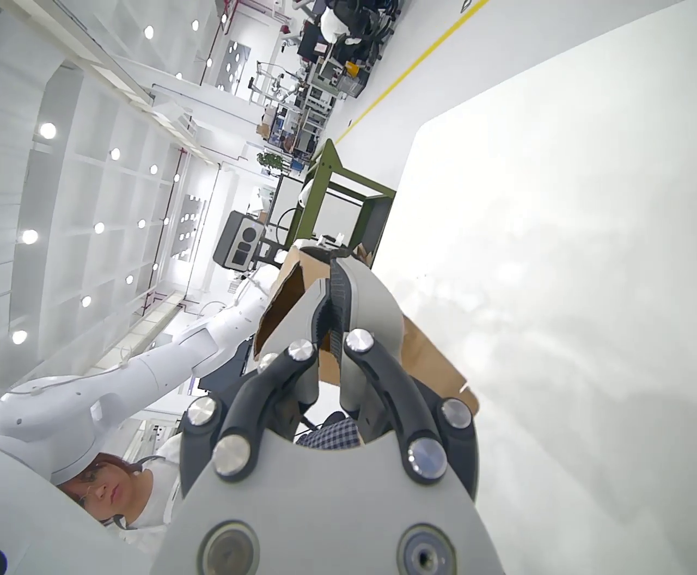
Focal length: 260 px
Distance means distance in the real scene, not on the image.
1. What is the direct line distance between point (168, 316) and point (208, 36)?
approx 5.73 m
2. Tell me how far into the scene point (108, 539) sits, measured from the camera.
Around 0.22 m.
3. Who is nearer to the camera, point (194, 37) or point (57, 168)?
Should be point (57, 168).
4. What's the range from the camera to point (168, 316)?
Approximately 5.54 m.
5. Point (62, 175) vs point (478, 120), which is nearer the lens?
Point (478, 120) is closer to the camera.
